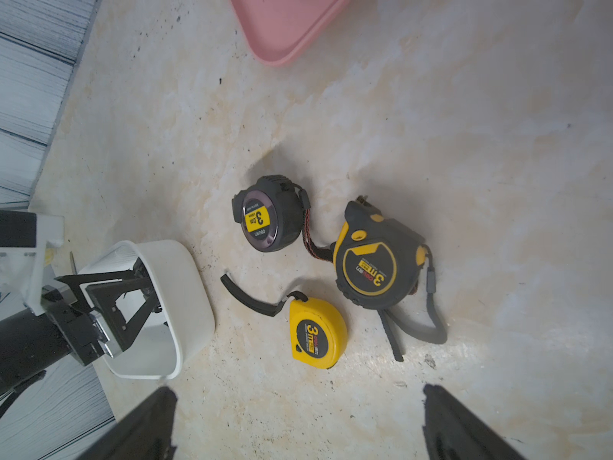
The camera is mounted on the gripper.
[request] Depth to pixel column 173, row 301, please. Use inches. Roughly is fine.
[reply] 11 inches
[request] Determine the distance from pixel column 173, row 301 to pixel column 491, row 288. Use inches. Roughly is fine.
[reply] 12 inches
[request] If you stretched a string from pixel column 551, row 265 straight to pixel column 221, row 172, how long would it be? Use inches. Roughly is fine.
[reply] 11 inches
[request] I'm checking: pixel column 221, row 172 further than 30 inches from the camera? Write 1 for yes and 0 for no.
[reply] 0
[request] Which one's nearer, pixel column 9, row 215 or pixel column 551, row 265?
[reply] pixel column 551, row 265
